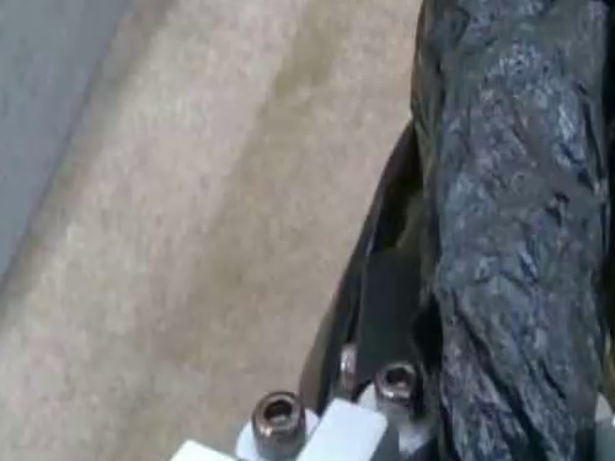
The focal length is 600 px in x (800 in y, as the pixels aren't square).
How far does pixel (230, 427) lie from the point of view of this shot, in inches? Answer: The depth is 17.0in.
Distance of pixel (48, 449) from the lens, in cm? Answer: Looks like 43.6cm.
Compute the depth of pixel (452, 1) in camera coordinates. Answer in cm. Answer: I'd say 11.9cm.
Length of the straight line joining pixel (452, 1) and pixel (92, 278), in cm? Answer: About 41.6cm apart.
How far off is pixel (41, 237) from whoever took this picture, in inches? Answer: 19.5in from the camera.
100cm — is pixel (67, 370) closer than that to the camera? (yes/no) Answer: yes
